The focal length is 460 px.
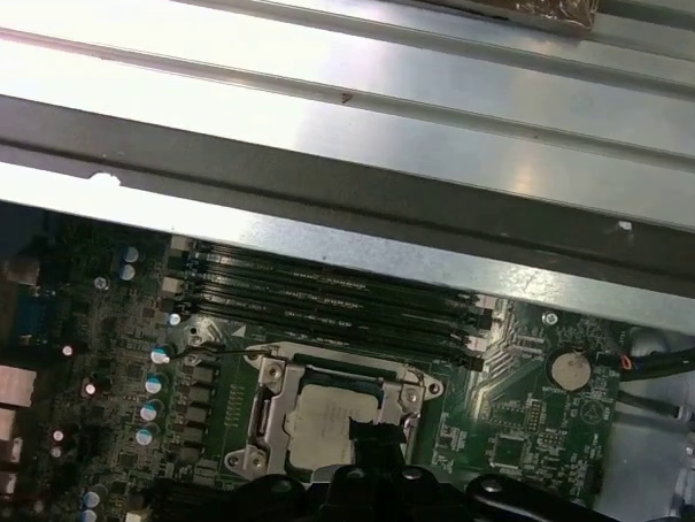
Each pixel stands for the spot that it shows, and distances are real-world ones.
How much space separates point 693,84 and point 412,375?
0.750ft

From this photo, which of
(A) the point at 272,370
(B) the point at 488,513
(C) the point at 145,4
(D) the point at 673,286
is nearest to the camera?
(D) the point at 673,286

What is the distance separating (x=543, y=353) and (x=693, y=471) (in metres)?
0.12

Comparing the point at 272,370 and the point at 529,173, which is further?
the point at 529,173

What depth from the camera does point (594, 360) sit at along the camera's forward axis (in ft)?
0.78

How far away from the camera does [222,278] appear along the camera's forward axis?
0.23m

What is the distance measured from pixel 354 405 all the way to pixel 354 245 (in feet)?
0.53

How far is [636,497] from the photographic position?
0.828 ft

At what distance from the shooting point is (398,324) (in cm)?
23.2

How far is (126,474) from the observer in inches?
9.14

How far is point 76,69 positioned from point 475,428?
28.8cm

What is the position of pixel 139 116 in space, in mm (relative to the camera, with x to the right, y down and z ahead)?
(-115, -80, 251)

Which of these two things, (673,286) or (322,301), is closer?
(673,286)

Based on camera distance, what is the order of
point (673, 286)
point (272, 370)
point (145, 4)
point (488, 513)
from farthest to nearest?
point (145, 4) > point (272, 370) > point (488, 513) > point (673, 286)

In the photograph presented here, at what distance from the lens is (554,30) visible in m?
0.26

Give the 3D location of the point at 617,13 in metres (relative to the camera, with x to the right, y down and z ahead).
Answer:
(0.153, -0.140, 0.257)

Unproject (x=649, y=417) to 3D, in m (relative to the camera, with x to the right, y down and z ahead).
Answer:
(0.171, 0.089, 0.253)

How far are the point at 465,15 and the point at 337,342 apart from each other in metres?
0.20

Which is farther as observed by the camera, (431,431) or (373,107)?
(373,107)

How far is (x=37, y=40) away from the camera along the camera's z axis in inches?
9.79

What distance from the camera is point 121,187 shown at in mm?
82

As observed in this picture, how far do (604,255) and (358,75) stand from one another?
0.21 m

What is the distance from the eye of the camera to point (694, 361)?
24.3 centimetres
